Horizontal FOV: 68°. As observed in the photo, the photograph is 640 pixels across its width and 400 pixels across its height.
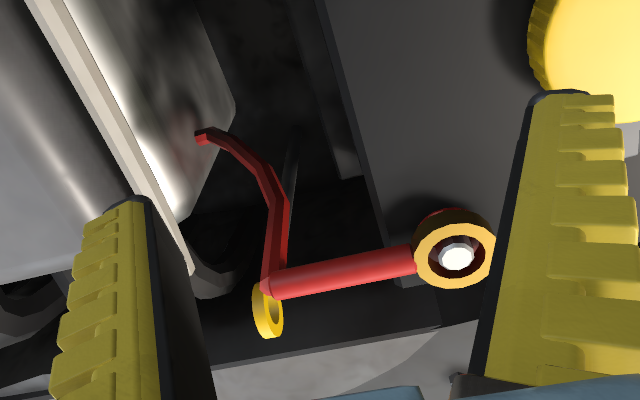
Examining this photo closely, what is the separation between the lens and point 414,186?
8.76 inches

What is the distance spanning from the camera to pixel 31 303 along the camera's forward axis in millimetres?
420

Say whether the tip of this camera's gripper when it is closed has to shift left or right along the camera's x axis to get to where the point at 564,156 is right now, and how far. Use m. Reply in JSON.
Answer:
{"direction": "right", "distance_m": 0.044}

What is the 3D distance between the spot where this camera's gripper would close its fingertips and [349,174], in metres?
0.299

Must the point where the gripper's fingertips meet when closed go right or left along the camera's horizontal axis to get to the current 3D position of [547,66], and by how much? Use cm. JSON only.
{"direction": "right", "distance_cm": 7.8}

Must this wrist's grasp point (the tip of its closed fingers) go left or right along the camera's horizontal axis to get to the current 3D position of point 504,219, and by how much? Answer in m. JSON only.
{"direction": "right", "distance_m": 0.029}

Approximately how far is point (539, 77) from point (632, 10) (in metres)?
0.036

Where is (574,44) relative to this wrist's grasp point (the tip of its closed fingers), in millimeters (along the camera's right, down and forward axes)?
(85, -52, 28)

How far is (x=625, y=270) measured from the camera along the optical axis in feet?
0.222

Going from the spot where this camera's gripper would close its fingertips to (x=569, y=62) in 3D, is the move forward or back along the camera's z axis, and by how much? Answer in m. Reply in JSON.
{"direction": "forward", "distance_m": 0.031}

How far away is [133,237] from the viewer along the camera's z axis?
120 millimetres

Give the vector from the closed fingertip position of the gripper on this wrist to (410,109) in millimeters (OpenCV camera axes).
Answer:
(33, -35, 62)

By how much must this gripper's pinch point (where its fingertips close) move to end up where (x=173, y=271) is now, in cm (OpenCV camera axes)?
(-4.3, 2.2, -1.7)

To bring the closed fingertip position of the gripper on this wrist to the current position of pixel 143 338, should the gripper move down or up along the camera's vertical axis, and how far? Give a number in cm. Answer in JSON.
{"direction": "down", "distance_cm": 2.9}

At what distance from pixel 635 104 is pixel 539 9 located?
0.052m

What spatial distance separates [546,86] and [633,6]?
0.036 m

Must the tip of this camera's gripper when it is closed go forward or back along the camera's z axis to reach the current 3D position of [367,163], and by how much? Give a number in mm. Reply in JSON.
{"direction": "forward", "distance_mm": 77}

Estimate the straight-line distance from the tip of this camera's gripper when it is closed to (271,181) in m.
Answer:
0.186

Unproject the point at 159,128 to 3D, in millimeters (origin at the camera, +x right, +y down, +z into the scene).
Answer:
(-114, -51, 337)

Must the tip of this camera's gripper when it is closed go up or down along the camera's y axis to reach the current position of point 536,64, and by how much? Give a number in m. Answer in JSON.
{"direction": "up", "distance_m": 0.049}
